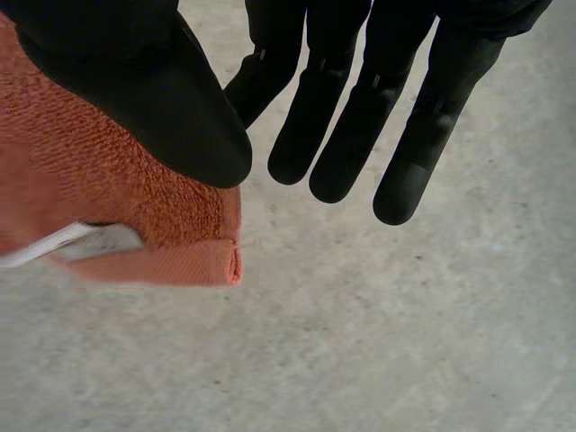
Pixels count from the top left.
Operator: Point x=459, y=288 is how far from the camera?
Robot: ~27.5 in
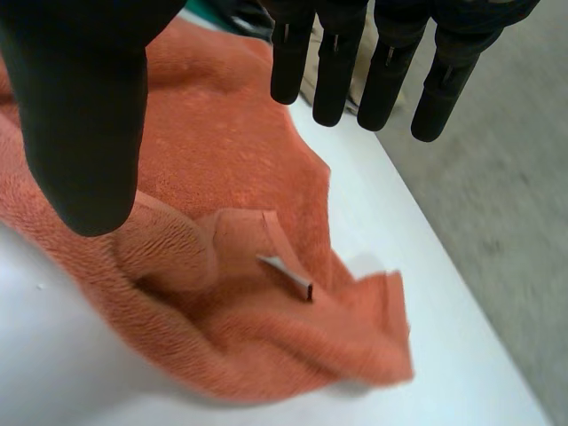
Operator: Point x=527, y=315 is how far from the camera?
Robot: ~21.7 in
